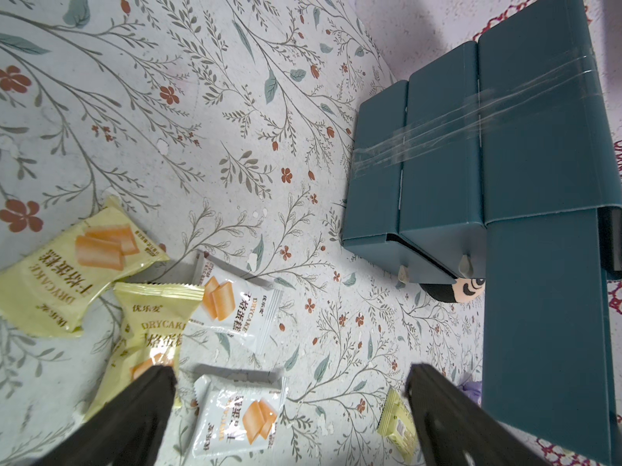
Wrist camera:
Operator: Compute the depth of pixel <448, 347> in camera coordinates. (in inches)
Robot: 20.3 in
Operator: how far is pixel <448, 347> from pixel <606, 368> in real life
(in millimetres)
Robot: 394 mm
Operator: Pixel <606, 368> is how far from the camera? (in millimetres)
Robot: 158 mm
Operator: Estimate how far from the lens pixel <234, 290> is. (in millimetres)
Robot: 206 mm
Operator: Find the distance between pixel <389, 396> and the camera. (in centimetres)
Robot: 35.5 cm
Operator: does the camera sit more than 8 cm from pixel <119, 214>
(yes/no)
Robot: yes
